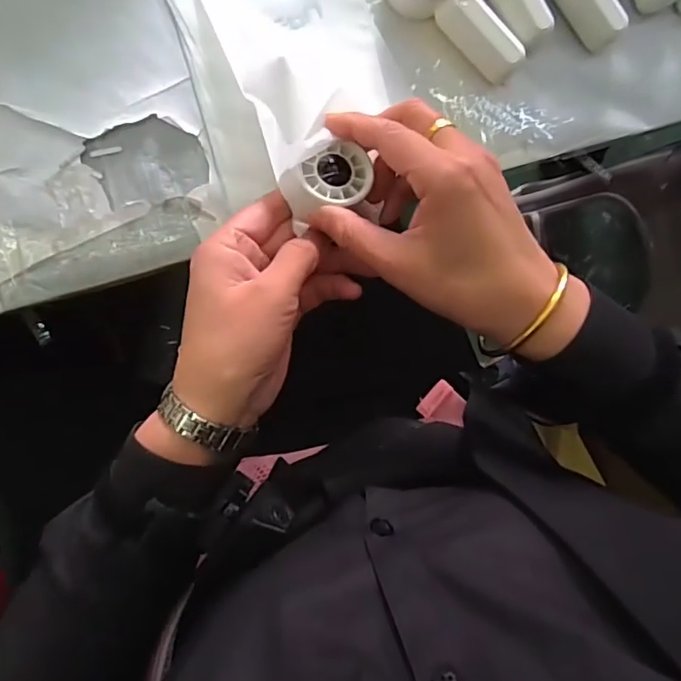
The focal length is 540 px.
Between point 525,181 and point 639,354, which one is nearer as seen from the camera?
point 639,354

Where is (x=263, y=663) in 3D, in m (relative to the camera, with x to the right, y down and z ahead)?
(-0.029, 0.121, 0.215)

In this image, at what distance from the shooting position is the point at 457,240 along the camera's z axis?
0.263 m

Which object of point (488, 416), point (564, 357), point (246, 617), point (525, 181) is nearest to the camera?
point (246, 617)

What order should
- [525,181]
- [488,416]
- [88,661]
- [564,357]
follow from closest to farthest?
[88,661] < [564,357] < [488,416] < [525,181]

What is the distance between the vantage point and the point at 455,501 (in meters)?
0.268

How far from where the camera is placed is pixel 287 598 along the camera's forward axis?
232mm

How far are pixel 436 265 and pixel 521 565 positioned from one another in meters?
0.138

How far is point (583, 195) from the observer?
0.883 m

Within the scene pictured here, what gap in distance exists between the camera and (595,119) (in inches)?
15.19

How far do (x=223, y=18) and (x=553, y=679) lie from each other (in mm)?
380

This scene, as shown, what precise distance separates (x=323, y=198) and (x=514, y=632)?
22.1cm

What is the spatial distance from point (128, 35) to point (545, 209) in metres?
0.817

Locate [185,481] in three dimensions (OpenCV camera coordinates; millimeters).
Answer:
(-79, 71, 284)

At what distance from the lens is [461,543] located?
0.241m

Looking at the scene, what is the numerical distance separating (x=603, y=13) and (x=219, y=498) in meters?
0.397

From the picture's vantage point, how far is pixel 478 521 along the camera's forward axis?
0.250 meters

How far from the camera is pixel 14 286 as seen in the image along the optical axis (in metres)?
0.340

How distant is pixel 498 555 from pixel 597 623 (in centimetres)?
4.2

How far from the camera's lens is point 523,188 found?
1135 millimetres

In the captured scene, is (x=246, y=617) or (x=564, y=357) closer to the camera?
(x=246, y=617)

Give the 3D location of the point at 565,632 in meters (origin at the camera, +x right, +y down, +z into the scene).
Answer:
(0.080, 0.103, 0.201)

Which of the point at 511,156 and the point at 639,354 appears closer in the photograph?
the point at 639,354
